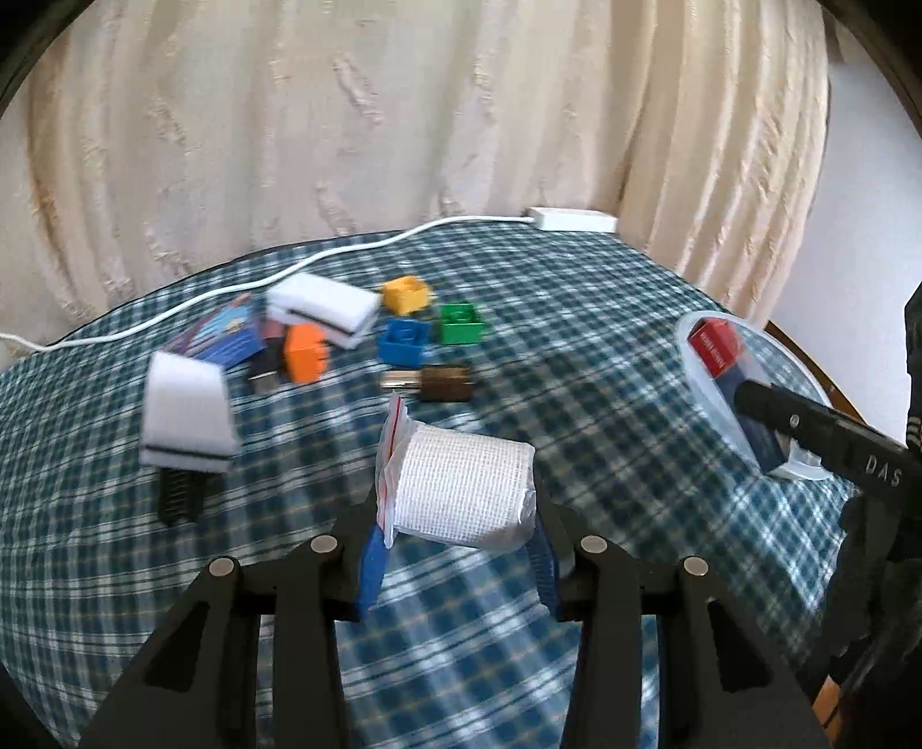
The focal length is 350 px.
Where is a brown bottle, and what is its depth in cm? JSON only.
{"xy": [429, 383], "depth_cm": 22.7}
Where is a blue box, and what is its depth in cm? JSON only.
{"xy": [222, 337], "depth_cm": 21.4}
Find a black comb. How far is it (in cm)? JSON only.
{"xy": [178, 499], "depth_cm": 14.9}
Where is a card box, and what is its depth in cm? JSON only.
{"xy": [717, 351], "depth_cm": 14.7}
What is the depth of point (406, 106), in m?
0.332
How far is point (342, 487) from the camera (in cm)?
18.6
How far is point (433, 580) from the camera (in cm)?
15.3
